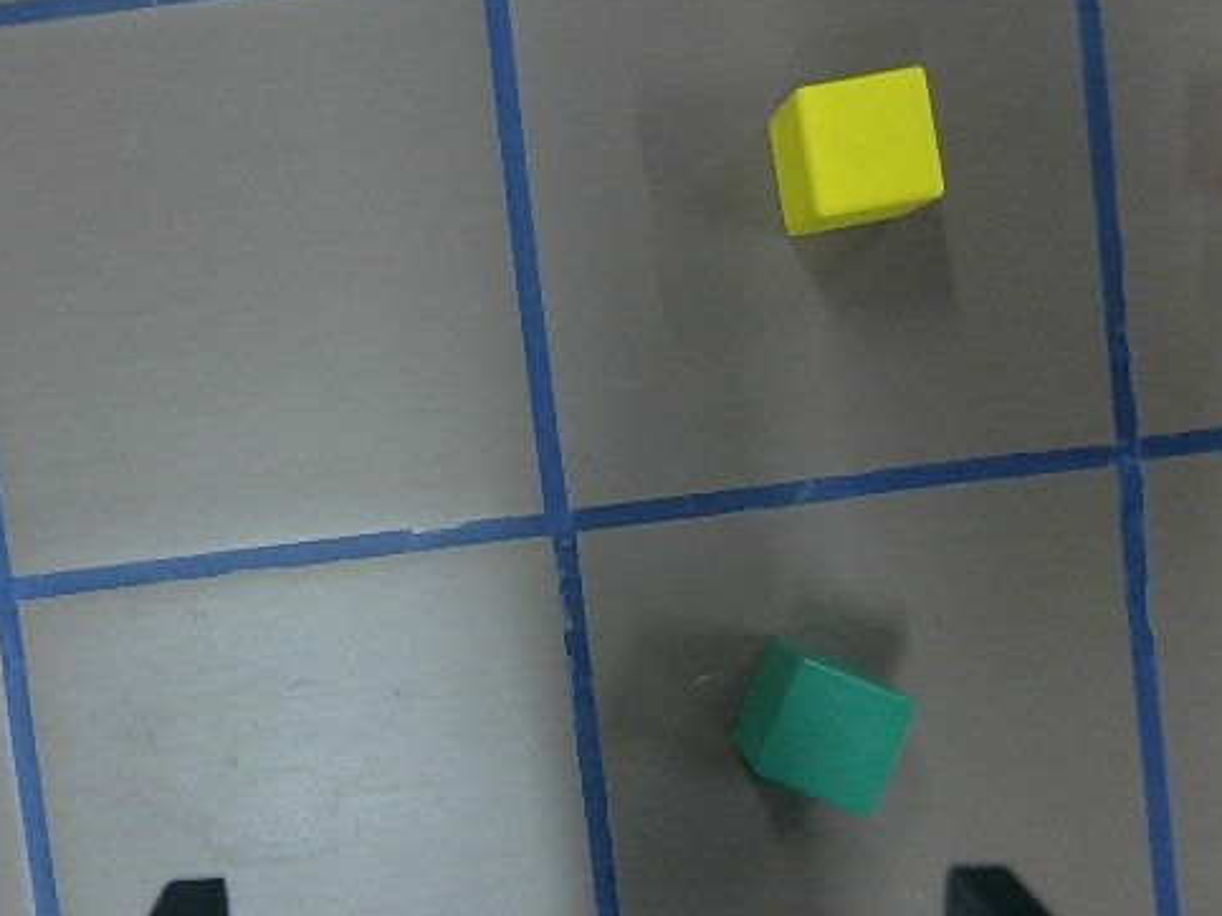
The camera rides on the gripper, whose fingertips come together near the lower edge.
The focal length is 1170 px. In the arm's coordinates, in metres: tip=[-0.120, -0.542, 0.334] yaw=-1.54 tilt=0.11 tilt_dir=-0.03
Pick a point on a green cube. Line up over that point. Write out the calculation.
Green cube: at (826, 727)
Going straight down, the gripper lands at: (520, 609)
Error right in the picture ~ 0.116 m
Error up in the picture ~ -0.043 m
Picture right, in the arm's axes = (cos(yaw), sin(yaw)) = (cos(-1.54), sin(-1.54)) = (0.031, -1.000)
Picture up, in the arm's axes = (-sin(yaw), cos(yaw)) = (1.000, 0.031)
Move = error right * picture right + error up * picture up = 0.116 * (0.031, -1.000) + (-0.043) * (1.000, 0.031) = (-0.039, -0.117) m
New position = tip + move = (-0.120, -0.542) + (-0.039, -0.117) = (-0.159, -0.659) m
Length of the move = sqrt((-0.039)**2 + (-0.117)**2) = 0.123 m
Lined up before moving (within 0.02 m)? 0.123 >= 0.02, so no
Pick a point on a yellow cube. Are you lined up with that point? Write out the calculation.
Yellow cube: at (856, 148)
Going straight down, the gripper lands at: (520, 609)
Error right in the picture ~ 0.130 m
Error up in the picture ~ 0.177 m
Picture right, in the arm's axes = (cos(yaw), sin(yaw)) = (cos(-1.54), sin(-1.54)) = (0.031, -1.000)
Picture up, in the arm's axes = (-sin(yaw), cos(yaw)) = (1.000, 0.031)
Move = error right * picture right + error up * picture up = 0.130 * (0.031, -1.000) + 0.177 * (1.000, 0.031) = (0.181, -0.125) m
New position = tip + move = (-0.120, -0.542) + (0.181, -0.125) = (0.061, -0.667) m
Length of the move = sqrt(0.181**2 + (-0.125)**2) = 0.220 m
Lined up (within 0.02 m)? 0.220 >= 0.02, so no
